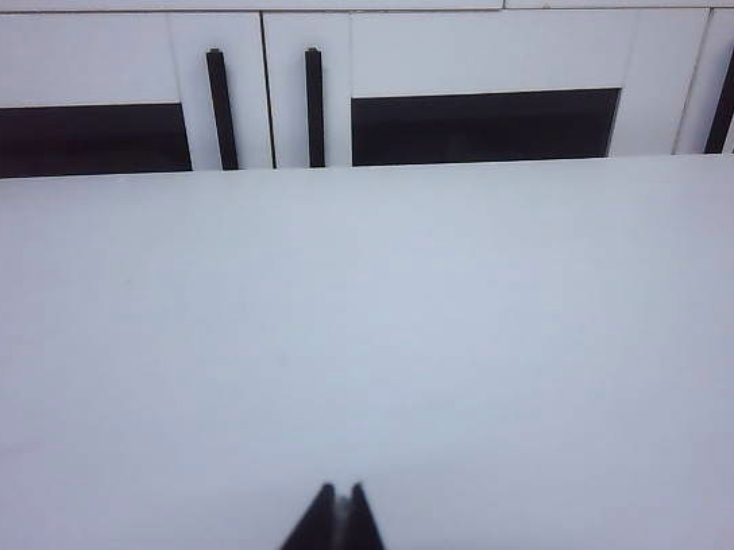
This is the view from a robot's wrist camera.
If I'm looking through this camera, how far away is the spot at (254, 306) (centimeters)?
Looks like 34.5cm.

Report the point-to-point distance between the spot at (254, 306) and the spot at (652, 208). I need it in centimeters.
Roughly 30.6cm in a straight line.

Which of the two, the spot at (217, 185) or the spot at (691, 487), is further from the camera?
The farther one is the spot at (217, 185).

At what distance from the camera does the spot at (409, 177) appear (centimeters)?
49.9cm.

